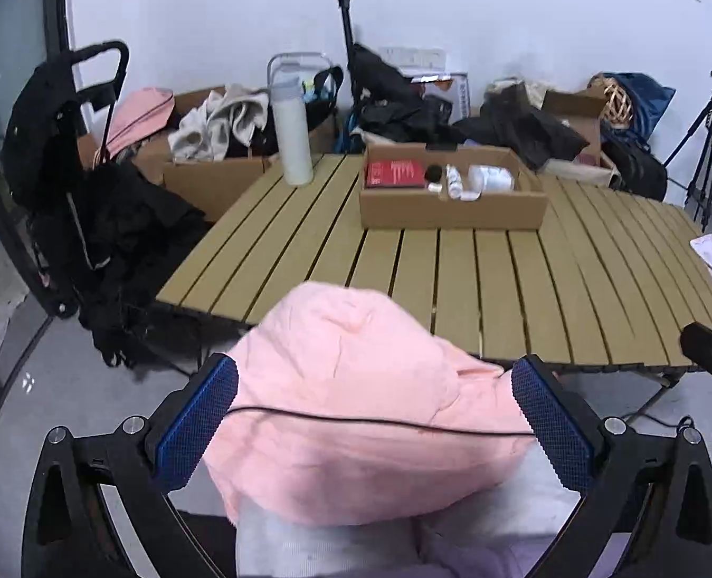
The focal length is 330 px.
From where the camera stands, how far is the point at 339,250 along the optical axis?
487 mm

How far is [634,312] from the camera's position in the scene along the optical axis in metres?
0.348

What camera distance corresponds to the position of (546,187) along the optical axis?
0.603 meters

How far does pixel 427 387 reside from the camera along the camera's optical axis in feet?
0.810

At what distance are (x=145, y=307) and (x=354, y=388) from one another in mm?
679

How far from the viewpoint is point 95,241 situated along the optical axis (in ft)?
2.154

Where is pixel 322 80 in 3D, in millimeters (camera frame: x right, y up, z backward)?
(-116, 663, -889)

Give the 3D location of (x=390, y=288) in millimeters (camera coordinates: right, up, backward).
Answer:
(46, 0, -428)

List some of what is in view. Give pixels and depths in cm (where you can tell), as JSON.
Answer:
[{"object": "black stroller", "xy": [75, 164]}, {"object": "red box", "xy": [395, 173], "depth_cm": 57.8}, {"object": "slatted wooden table", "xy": [534, 275], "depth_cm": 42.0}, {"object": "tall white bottle", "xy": [293, 138], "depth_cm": 57.2}, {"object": "shallow cardboard box", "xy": [453, 210], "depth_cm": 47.6}]

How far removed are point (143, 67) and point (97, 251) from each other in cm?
116.4

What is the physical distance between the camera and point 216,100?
2.789ft

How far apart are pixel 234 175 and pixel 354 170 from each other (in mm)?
344

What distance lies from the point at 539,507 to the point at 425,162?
618 mm

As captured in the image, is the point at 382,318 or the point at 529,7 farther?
the point at 529,7

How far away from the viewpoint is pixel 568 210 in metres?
0.540

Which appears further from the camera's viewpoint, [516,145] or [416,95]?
[416,95]

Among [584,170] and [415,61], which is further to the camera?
[415,61]

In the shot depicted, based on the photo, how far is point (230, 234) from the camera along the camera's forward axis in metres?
0.538
